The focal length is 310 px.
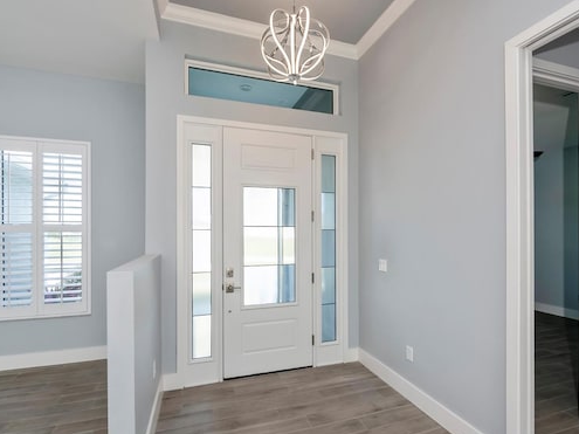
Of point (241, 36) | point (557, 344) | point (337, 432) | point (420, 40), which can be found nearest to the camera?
point (337, 432)

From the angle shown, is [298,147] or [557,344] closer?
[298,147]

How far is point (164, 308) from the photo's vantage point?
273cm

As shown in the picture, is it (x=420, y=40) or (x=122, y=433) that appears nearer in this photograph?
(x=122, y=433)

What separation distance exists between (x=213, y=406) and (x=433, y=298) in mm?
1945

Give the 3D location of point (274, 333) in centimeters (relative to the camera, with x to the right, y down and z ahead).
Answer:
(-15, 118, 308)

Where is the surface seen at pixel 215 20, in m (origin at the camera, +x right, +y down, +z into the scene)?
(-0.68, -1.80, 2.94)

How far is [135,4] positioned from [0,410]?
3.33 metres

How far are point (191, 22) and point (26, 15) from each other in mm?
1258

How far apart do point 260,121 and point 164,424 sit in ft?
8.82

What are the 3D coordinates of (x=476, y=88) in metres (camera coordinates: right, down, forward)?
(1.22, -0.83, 2.07)

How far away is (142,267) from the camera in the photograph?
1.87 m

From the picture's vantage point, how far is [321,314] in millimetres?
3259

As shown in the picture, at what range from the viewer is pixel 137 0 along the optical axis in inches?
93.7

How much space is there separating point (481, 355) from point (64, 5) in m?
3.87

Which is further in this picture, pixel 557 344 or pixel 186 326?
pixel 557 344

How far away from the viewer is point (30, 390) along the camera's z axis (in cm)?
269

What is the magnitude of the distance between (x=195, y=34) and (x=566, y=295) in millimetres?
6636

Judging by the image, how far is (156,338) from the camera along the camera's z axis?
2470 millimetres

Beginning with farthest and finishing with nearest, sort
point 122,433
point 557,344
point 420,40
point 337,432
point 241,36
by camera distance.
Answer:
1. point 557,344
2. point 241,36
3. point 420,40
4. point 337,432
5. point 122,433

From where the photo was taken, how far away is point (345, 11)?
113 inches

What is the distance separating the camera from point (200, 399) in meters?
2.56

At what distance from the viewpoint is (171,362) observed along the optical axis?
107 inches
